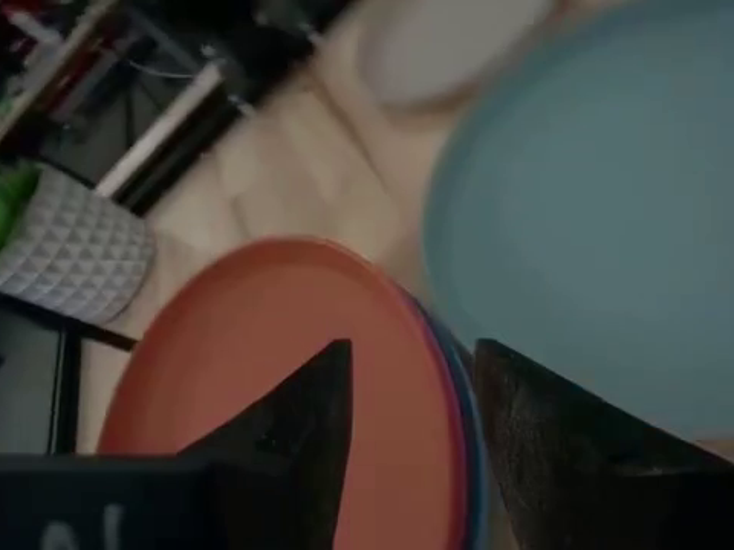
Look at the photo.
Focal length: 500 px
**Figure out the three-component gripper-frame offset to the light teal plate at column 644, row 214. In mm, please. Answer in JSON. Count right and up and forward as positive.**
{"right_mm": 90, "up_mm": 15, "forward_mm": 87}

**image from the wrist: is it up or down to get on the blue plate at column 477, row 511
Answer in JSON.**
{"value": "down"}

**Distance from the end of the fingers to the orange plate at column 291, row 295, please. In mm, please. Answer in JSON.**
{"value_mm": 130}

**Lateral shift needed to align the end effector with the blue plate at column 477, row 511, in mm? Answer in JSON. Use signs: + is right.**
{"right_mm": 21}

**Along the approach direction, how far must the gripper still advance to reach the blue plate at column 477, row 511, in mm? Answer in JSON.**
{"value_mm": 23}

